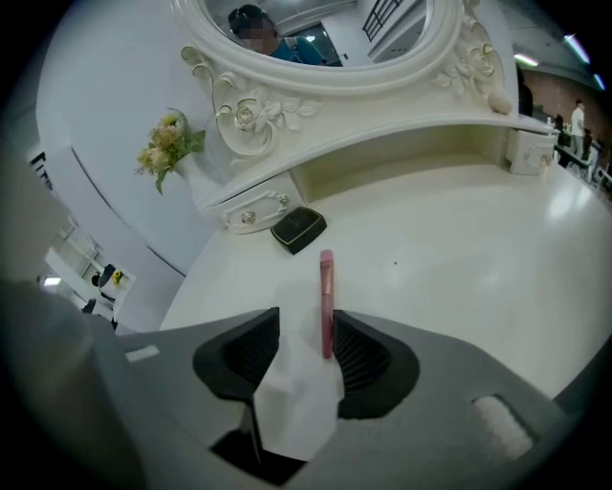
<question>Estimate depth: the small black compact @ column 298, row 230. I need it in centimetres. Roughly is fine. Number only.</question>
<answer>19</answer>
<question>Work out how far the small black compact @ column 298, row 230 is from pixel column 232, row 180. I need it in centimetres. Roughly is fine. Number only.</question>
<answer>23</answer>
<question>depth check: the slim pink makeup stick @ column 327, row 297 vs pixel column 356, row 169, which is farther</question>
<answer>pixel column 356, row 169</answer>
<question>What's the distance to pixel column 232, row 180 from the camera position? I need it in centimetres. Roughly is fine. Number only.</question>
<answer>30</answer>
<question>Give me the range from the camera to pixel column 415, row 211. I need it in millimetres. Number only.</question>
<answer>152</answer>
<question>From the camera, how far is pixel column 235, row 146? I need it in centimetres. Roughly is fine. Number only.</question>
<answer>27</answer>
